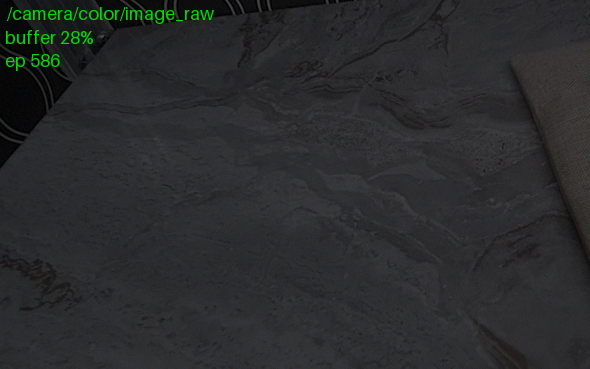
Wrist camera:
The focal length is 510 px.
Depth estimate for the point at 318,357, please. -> 19.1 cm.
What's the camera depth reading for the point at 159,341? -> 22.2 cm.
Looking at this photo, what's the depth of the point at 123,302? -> 24.6 cm.
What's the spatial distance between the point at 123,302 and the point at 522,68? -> 22.8 cm.
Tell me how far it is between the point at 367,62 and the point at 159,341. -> 20.1 cm.
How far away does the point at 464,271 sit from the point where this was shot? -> 19.6 cm.
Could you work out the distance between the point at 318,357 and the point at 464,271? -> 6.6 cm.
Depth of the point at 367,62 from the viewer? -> 33.7 cm.
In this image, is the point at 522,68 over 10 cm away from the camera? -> Yes.
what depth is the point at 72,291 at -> 26.3 cm.
